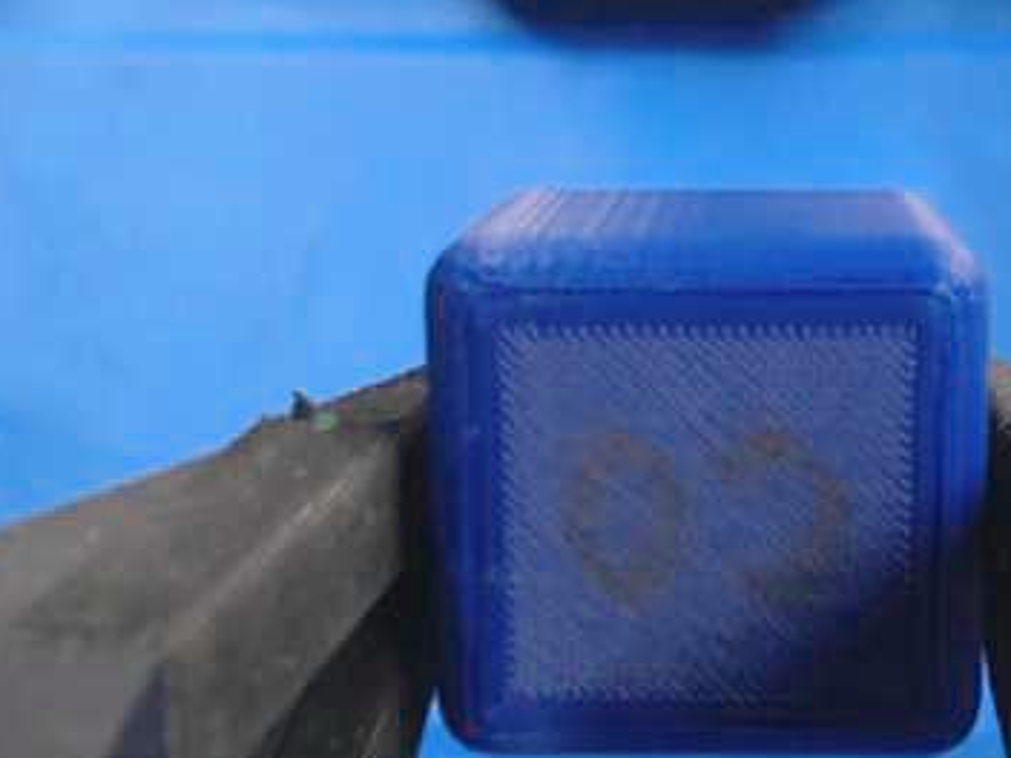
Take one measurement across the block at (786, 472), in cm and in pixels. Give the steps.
Actual size ≈ 4.2 cm
Endpoints: (429, 472), (986, 472)
Size in the image = 986 - 429 = 557 px
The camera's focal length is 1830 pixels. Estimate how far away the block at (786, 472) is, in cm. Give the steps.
Distance from the camera = focal length * actual size / size in the image = 1830 * 4.2 / 557 = 13.8 cm
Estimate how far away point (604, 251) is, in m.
0.136
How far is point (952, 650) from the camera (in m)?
0.137
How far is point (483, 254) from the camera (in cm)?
13.6
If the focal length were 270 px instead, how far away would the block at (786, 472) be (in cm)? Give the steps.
Distance from the camera = focal length * actual size / size in the image = 270 * 4.2 / 557 = 2.0 cm
